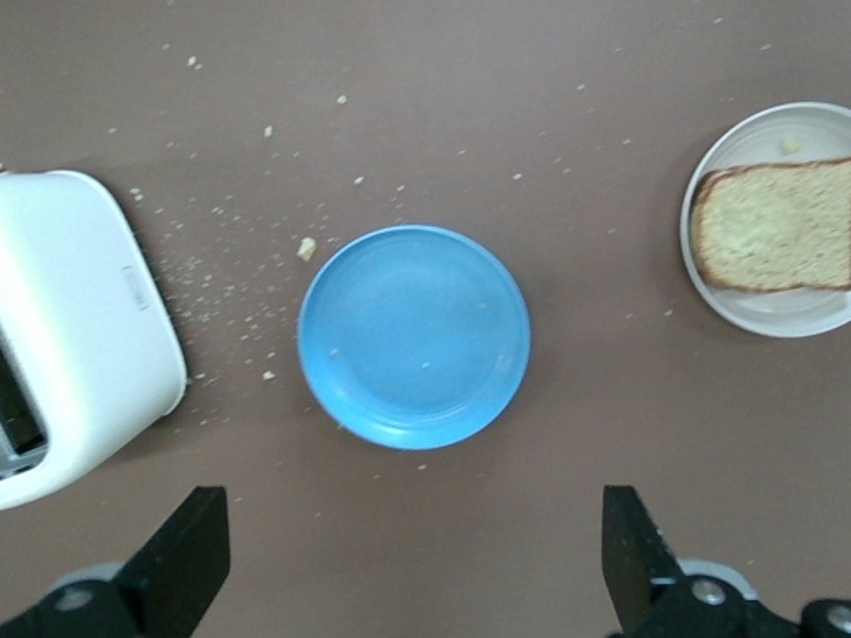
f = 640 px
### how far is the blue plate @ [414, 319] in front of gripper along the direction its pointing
0.395 m

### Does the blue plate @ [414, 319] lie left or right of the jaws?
left

